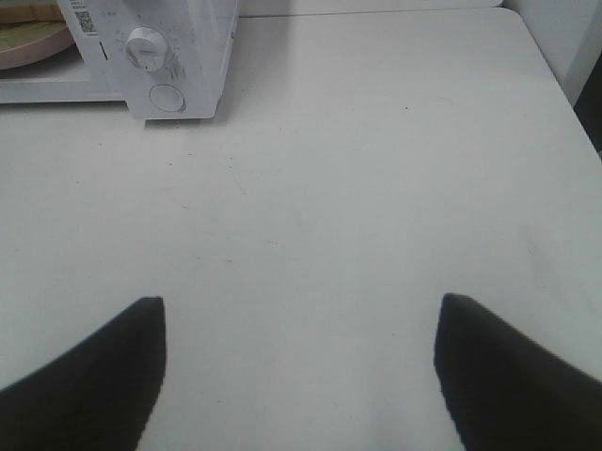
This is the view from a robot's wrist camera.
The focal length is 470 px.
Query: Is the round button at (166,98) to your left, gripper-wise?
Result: Yes
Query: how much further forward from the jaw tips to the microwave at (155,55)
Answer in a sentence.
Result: Moving straight along its axis, the tool tip reaches the level of the microwave at (155,55) after 368 millimetres.
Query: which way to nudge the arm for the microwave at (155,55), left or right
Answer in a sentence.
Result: Relative to the end effector, the microwave at (155,55) falls on the left.
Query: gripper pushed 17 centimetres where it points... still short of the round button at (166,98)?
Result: Yes
